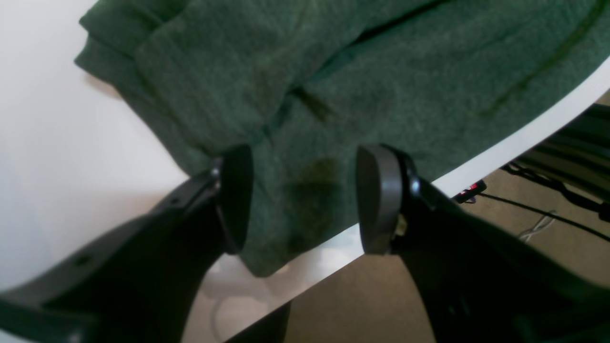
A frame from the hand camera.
<question>From the camera's point of view, which is nearer: pixel (139,15) or pixel (102,109)?
1) pixel (139,15)
2) pixel (102,109)</question>
<answer>1</answer>
<question>Let me check the distance from pixel (579,29) to pixel (139,15).
1) 37.6 cm
2) 20.0 cm
3) 5.6 cm
4) 10.6 cm</question>
<answer>2</answer>
<question>Report the depth value at pixel (350,177).
1) 14.4 cm
2) 7.8 cm</question>
<answer>1</answer>
<question>Camera-to-pixel (317,71) range?
1) 49.1 cm
2) 6.4 cm
3) 24.9 cm
4) 12.6 cm</question>
<answer>4</answer>
<question>does the camera sit more than 10 cm from pixel (90,182)
1) No
2) Yes</question>
<answer>2</answer>
<question>Say how far pixel (102,109) is from pixel (317,71).
1) 7.5 cm
2) 12.2 cm</question>
<answer>2</answer>
<question>distance pixel (90,182) and pixel (350,177)
1) 7.6 cm
2) 16.0 cm</question>
<answer>2</answer>
